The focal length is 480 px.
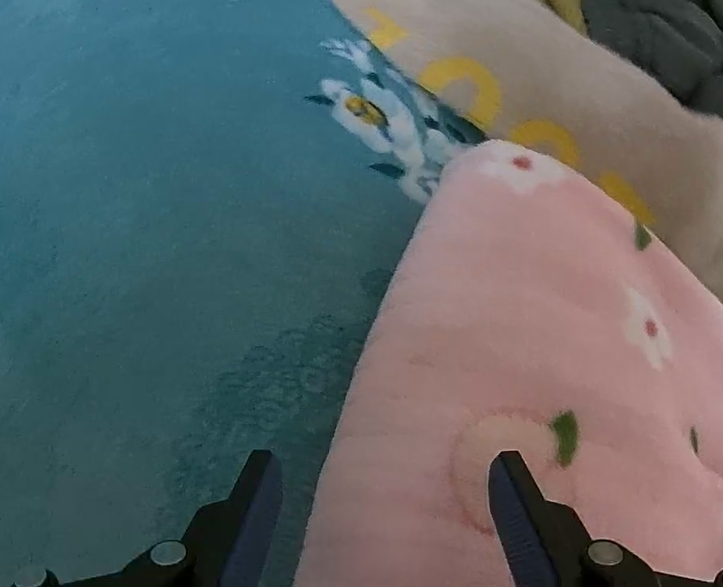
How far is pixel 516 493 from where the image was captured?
3.74 inches

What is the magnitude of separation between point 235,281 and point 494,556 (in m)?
0.158

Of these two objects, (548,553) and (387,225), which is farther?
(387,225)

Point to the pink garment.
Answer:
[541, 427]

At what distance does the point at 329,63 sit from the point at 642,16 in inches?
9.79

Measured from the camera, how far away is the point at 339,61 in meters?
0.294

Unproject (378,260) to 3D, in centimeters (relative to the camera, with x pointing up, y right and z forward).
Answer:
(1.7, 0.9, 25.2)

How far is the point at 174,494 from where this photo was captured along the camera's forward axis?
17.5 centimetres

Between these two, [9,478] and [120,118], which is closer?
[9,478]

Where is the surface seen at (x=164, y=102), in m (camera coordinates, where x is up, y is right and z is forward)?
(0.105, -0.106, 0.231)

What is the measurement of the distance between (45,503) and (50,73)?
21.9 centimetres

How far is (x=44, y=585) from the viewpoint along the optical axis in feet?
0.202

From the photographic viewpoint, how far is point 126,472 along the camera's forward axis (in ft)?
0.557

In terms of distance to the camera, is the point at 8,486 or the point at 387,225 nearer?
the point at 8,486

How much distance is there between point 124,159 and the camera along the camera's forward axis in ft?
0.696

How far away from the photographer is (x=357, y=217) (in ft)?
0.837

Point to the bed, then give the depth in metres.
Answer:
(32,191), 0.187 metres

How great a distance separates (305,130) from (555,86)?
177 millimetres

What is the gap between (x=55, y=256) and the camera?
0.184m
